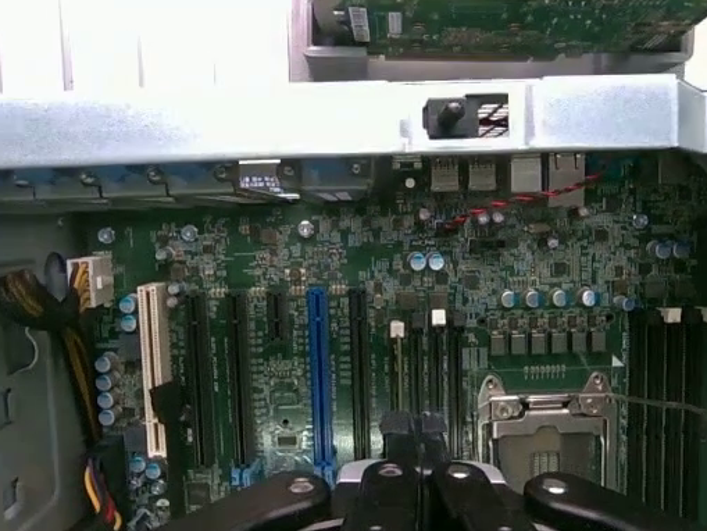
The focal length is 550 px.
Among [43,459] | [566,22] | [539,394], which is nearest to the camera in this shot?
[566,22]

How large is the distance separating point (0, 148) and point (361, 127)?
8.3 cm

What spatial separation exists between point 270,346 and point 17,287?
0.381 feet

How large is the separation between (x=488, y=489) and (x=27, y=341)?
217mm

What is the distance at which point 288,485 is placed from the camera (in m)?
0.100

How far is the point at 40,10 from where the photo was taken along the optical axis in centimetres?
28.5

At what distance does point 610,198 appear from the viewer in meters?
0.275

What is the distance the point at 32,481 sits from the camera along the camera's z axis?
247mm

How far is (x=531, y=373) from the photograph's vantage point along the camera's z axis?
0.927 feet

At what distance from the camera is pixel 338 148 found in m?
0.127

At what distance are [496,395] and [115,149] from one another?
0.222 meters

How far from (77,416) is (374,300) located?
0.162 metres

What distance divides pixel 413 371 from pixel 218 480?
4.65 inches

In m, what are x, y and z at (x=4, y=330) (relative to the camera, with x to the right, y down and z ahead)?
(-0.143, 0.027, 0.230)

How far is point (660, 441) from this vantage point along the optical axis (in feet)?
0.920

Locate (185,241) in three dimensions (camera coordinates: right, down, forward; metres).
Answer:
(-0.085, -0.012, 0.282)

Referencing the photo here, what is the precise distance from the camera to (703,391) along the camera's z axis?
28.0cm

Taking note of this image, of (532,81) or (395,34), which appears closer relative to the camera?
(532,81)

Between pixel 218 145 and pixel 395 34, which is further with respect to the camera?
pixel 395 34

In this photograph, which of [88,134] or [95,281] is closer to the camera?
[88,134]

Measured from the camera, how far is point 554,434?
282mm

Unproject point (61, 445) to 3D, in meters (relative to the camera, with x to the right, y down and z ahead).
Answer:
(-0.140, 0.087, 0.269)

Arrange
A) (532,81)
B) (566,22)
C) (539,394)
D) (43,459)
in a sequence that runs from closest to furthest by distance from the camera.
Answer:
(532,81), (566,22), (43,459), (539,394)
